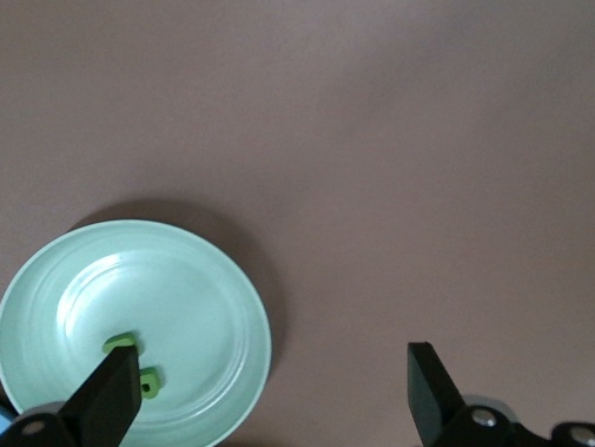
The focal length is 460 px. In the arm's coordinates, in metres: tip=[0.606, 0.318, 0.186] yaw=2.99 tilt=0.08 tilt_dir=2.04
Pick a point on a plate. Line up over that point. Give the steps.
Plate: at (143, 280)
Going straight down, the gripper lands at: (275, 215)
Gap right in the picture ≈ -0.102 m
Gap up in the picture ≈ -0.046 m
Picture right, in the arm's axes = (cos(yaw), sin(yaw)) = (cos(2.99), sin(2.99)) = (-0.989, 0.151)
Picture up, in the arm's axes = (-sin(yaw), cos(yaw)) = (-0.151, -0.989)
Move = gap right × picture right + gap up × picture up = -0.102 × (-0.989, 0.151) + (-0.046) × (-0.151, -0.989) = (0.108, 0.030) m
Target = tip + move = (0.606, 0.318) + (0.108, 0.030) = (0.714, 0.348) m
Distance to move = √(0.108² + 0.030²) = 0.112 m
Lined up before moving (within 0.02 m)? 0.112 ≥ 0.02, so no
